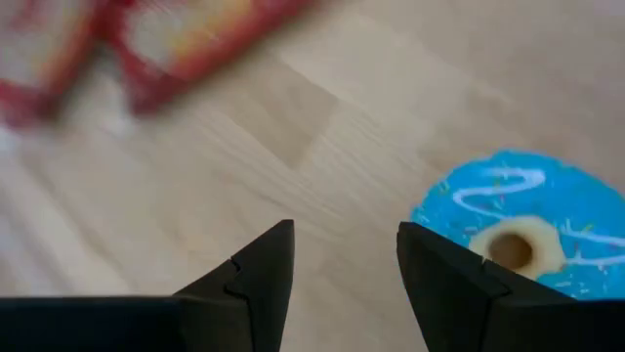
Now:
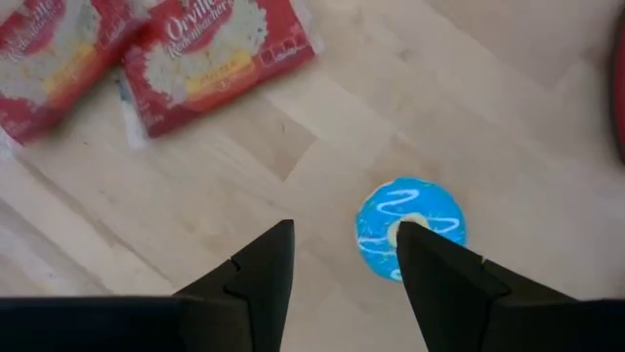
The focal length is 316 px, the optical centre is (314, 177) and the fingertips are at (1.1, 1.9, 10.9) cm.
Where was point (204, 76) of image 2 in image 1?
[192, 32]
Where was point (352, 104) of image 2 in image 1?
[395, 48]
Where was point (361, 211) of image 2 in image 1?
[423, 202]
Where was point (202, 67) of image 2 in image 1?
[191, 21]
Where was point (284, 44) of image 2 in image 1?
out of view
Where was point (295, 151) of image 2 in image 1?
[311, 127]
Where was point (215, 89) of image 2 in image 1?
[205, 46]
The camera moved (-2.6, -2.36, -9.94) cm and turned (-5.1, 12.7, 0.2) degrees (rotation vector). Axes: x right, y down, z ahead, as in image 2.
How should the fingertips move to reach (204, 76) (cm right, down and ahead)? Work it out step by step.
Same point in image 1: (192, 32)
Lens distortion: small
Corrected for the turn = (192, 32) rotated by (5.1, -12.7, -0.2) degrees = (92, -25)
Shift in x = 92 - 204 = -112 px
Pixels from centre = 92 - 314 = -222 px
Depth = (focal length * move right - pixels from centre * move ahead) / shift = (316 * (-2.6) - (-222) * (-9.94)) / (-112) = (-821.6 - 2206.68) / (-112) = -3028.28 / (-112) = 27.0 cm
Right of the camera = (x - centre x) * depth / focal length = (204 - 314) * 27.0 / 316 = -9.4 cm
Down from the camera = (y - centre y) * depth / focal length = (76 - 177) * 27.0 / 316 = -8.6 cm
From the fingertips = (right, down, depth) - fingertips = (-9.4, -8.6, 27.0) - (1.1, 1.9, 10.9) = (-10.5, -10.5, 16.1) cm
Between the fingers? no
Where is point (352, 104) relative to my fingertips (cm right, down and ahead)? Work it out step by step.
Same point in image 1: (395, 48)
Lens distortion: small
Corrected for the turn = (395, 48) rotated by (5.1, -12.7, -0.2) degrees = (324, 18)
Shift in y = 18 - 104 = -86 px
Pixels from centre = 18 - 177 = -159 px
Depth = (focal length * move down - pixels from centre * move ahead) / shift = (316 * (-2.36) - (-159) * (-9.94)) / (-86) = (-745.76 - 1580.46) / (-86) = -2326.22 / (-86) = 27.0 cm
Right of the camera = (x - centre x) * depth / focal length = (352 - 314) * 27.0 / 316 = 3.2 cm
Down from the camera = (y - centre y) * depth / focal length = (104 - 177) * 27.0 / 316 = -6.2 cm
From the fingertips = (right, down, depth) - fingertips = (3.2, -6.2, 27.0) - (1.1, 1.9, 10.9) = (2.1, -8.1, 16.1) cm
Between the fingers? no
